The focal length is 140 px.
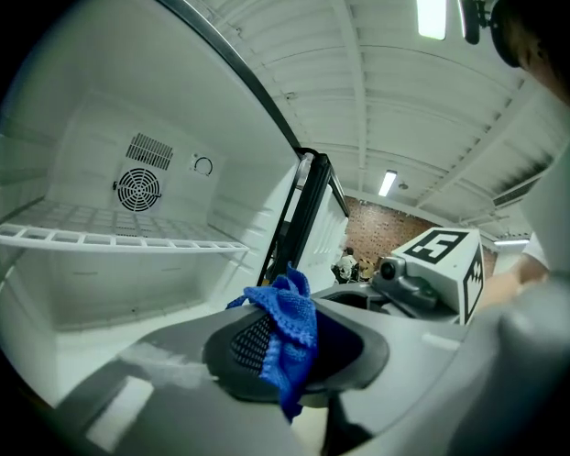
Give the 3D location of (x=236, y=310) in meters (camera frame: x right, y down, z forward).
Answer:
(-0.032, 0.054, 0.080)

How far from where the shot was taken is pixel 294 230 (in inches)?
10.04

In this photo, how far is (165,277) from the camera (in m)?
0.28

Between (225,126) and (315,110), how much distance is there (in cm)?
239.2

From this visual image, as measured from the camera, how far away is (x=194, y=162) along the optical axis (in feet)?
0.88

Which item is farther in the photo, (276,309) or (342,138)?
(342,138)

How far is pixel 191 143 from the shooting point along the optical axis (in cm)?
24.5

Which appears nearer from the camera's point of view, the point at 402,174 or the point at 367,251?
the point at 402,174

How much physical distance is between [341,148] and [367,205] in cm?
177.3

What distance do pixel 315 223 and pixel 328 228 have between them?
167 millimetres

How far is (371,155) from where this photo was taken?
2217 millimetres

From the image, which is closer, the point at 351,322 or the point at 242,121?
the point at 351,322

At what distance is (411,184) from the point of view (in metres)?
2.33

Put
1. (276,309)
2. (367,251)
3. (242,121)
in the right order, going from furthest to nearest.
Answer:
(367,251) → (242,121) → (276,309)

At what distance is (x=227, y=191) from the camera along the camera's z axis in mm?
315

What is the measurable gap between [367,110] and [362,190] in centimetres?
256.7

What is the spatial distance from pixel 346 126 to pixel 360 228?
8.073ft

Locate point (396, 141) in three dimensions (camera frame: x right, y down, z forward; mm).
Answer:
(1758, -1383, 1618)

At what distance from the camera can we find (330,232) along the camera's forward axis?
1.486 feet

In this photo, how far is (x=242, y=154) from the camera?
0.28 metres

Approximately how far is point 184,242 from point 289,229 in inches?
6.91

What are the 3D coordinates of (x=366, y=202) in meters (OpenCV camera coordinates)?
(2.226, -0.714, 3.437)

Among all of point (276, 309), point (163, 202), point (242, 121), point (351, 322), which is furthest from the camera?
point (163, 202)
